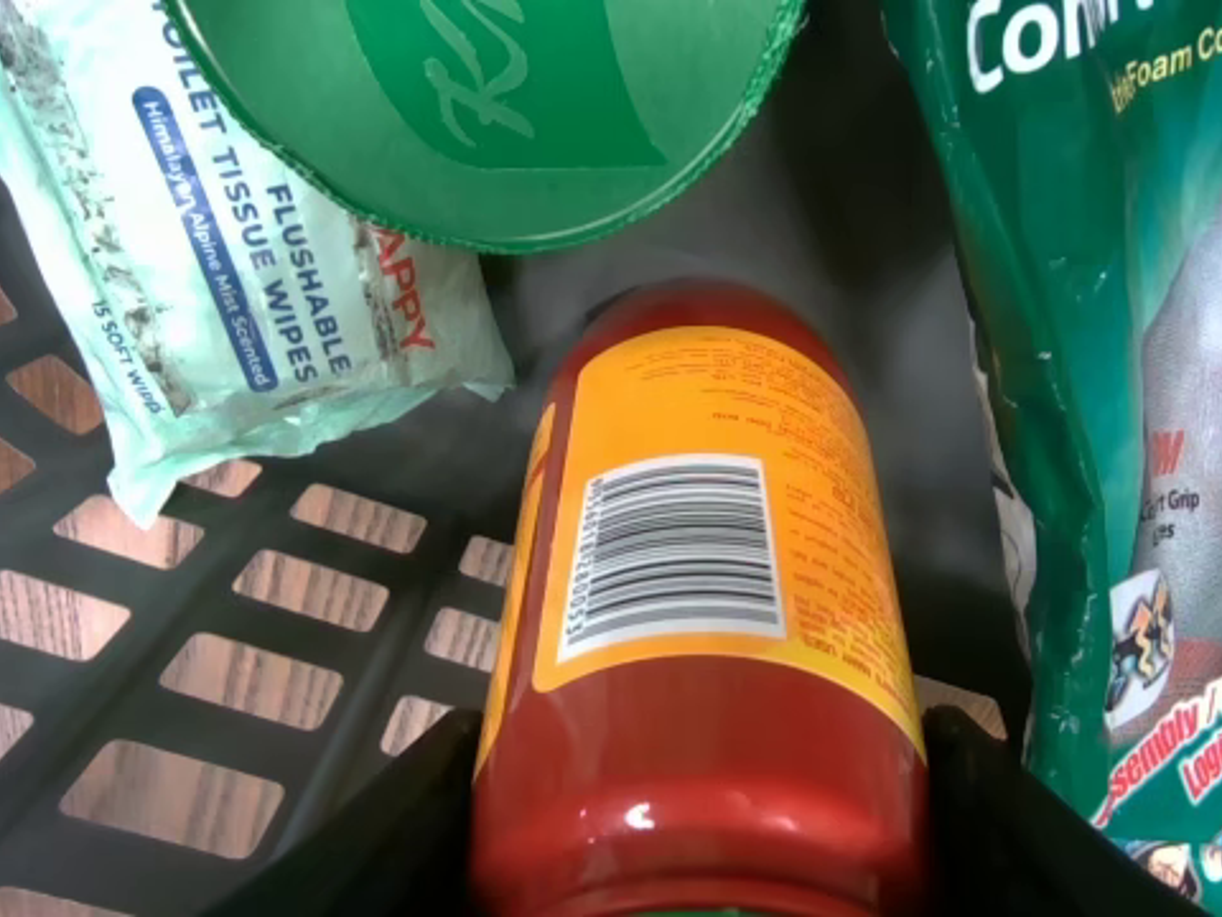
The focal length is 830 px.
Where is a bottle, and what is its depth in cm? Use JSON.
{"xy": [701, 775], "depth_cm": 6.7}
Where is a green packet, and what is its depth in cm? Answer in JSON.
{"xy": [1195, 149], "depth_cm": 12.3}
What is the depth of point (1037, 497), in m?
0.131
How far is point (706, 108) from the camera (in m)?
0.084
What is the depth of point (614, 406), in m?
0.105
